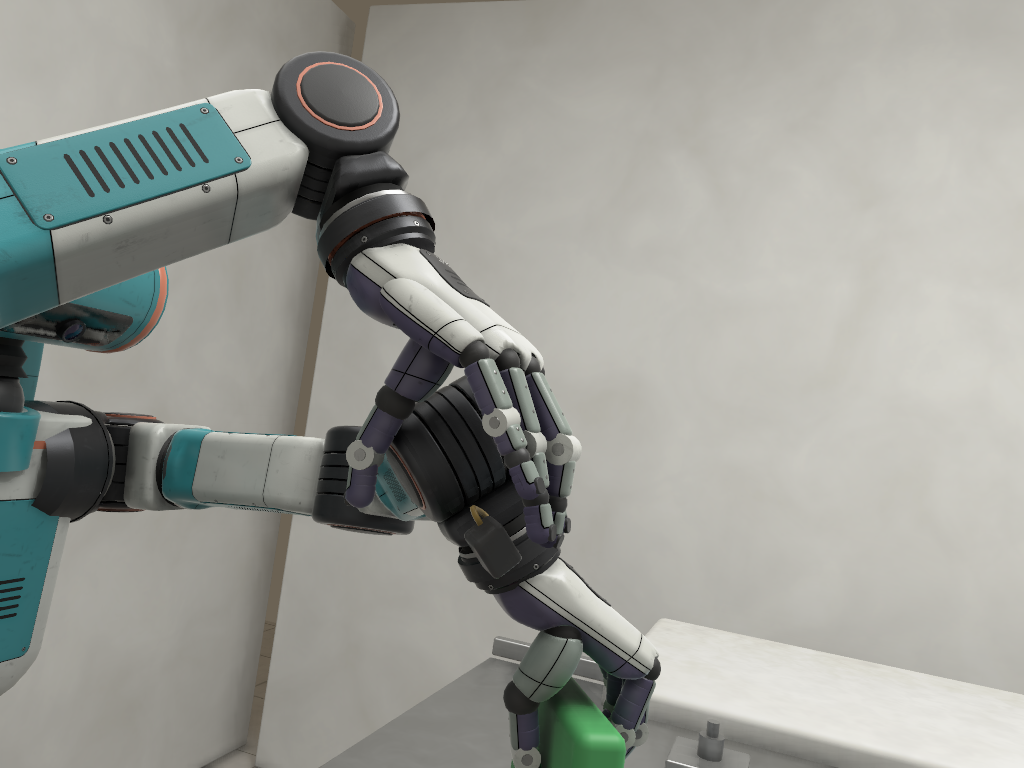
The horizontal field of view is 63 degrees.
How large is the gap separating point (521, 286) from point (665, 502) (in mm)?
790

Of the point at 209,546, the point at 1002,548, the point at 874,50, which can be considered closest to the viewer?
the point at 1002,548

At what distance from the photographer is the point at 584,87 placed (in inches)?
102.10

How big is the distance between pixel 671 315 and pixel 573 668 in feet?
6.676

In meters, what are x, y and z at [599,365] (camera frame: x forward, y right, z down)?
(2.504, 0.262, -0.055)

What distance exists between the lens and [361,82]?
0.459 meters

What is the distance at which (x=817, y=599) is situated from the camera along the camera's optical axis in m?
2.255

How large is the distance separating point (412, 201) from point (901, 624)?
216.5 cm

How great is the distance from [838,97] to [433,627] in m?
1.962

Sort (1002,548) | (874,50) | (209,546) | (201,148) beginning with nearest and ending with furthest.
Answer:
(201,148)
(1002,548)
(874,50)
(209,546)

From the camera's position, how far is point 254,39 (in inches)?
99.43

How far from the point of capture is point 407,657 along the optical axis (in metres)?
2.626

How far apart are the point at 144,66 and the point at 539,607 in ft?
6.992

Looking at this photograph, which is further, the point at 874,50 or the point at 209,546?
the point at 209,546

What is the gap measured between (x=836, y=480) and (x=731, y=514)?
0.294m

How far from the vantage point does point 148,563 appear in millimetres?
2372

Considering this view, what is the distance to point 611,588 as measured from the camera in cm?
243.7

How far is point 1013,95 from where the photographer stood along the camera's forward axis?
220.3 cm

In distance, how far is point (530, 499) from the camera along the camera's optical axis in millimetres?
393

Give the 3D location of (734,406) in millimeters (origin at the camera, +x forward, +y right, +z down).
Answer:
(2367, 629, 64)

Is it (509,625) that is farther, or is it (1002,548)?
(509,625)

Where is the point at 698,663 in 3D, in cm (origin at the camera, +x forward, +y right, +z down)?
(160.7, 35.8, 53.7)

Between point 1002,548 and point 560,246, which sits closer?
point 1002,548
